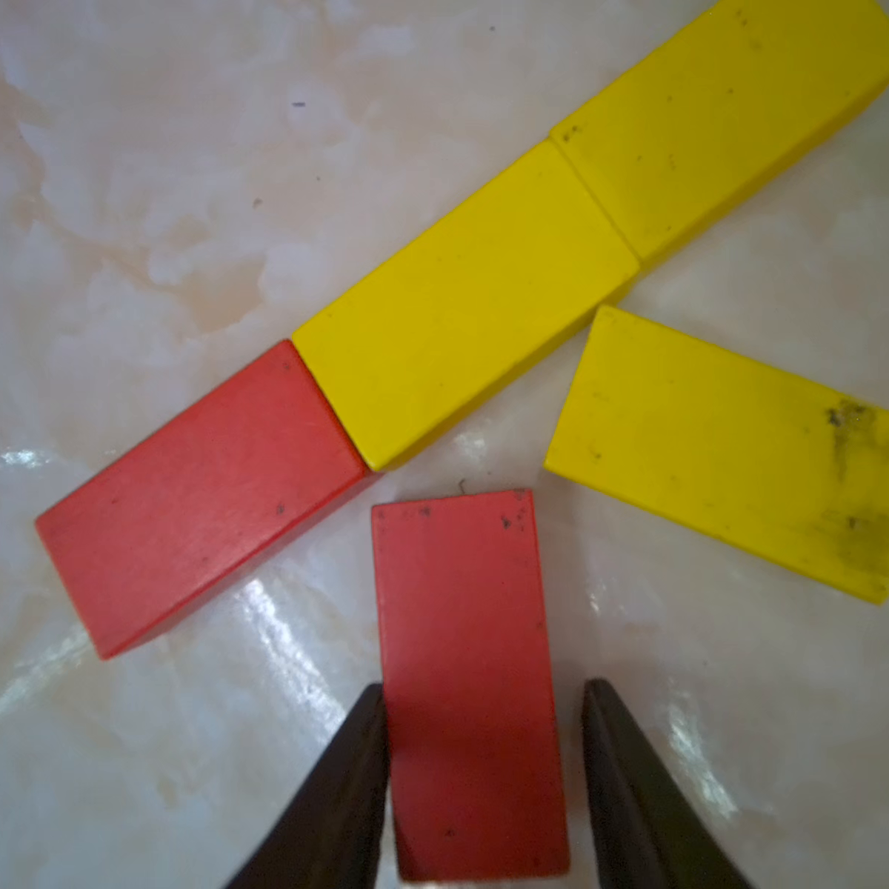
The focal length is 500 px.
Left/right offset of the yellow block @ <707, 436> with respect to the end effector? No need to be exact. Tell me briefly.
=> For the yellow block @ <707, 436>: 42 millimeters to the right.
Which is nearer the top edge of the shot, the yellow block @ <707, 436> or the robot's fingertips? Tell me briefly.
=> The yellow block @ <707, 436> is closer to the top edge than the robot's fingertips.
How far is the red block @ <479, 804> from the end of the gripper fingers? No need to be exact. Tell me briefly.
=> approx 15 millimeters
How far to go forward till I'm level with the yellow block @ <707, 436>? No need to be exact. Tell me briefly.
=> 20 millimeters in the pointing direction.
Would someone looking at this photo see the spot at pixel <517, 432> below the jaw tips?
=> No.
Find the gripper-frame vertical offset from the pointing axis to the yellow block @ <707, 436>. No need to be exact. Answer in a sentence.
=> I'd say 46 millimeters up.
